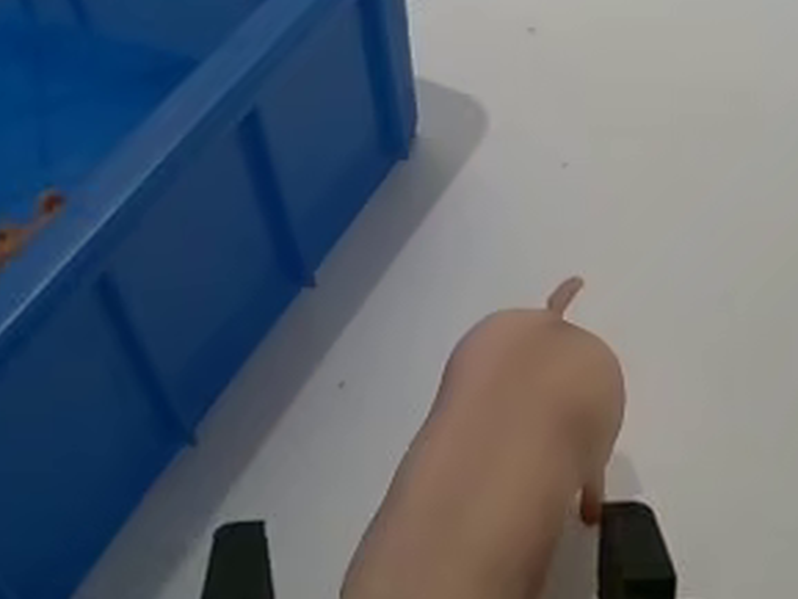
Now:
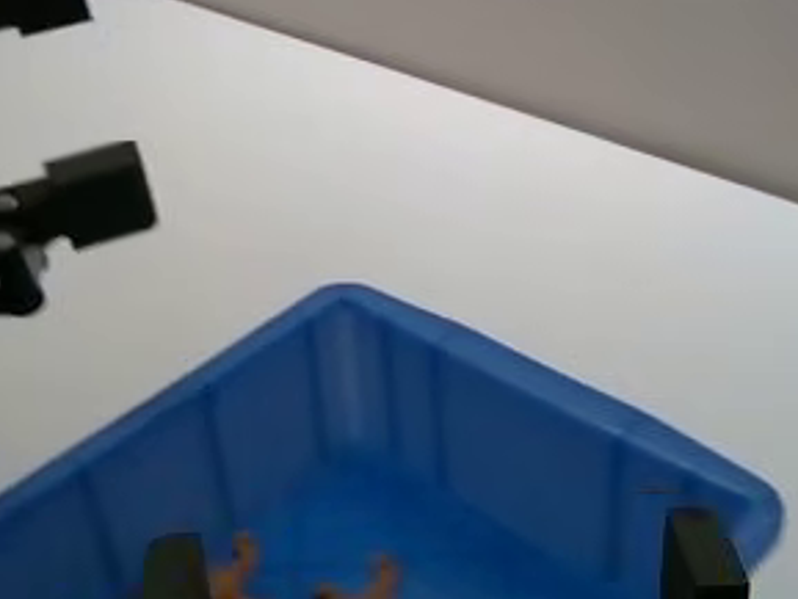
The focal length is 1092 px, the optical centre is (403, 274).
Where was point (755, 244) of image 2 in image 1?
out of view
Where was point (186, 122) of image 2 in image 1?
out of view
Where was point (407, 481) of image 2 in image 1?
[45, 33]
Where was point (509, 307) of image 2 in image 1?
out of view
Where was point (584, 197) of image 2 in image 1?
out of view
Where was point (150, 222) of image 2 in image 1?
out of view
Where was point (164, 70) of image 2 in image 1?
out of view
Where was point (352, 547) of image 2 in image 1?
out of view
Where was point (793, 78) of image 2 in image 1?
out of view
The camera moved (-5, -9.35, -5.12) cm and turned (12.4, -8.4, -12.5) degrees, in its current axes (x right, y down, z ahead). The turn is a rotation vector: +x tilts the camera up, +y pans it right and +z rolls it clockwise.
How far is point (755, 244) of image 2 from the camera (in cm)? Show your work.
Match in image 1: out of view, so can't triangulate
Estimated depth ~ 52.6 cm
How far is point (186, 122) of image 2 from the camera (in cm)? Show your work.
Match in image 1: out of view, so can't triangulate
Estimated depth ~ 66.9 cm
